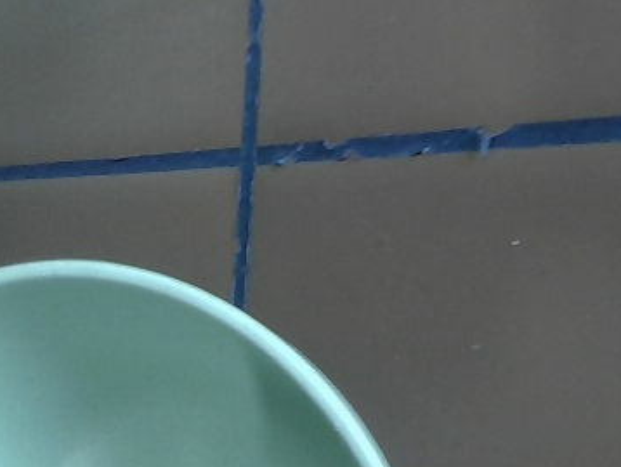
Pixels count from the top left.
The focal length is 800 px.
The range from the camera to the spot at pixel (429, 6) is 34 cm.
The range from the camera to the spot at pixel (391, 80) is 35 cm.
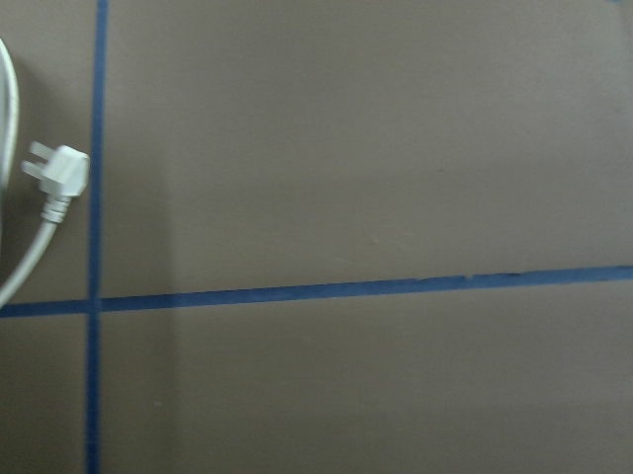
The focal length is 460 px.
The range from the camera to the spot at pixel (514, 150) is 33 cm.
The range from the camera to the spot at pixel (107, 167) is 36 cm.
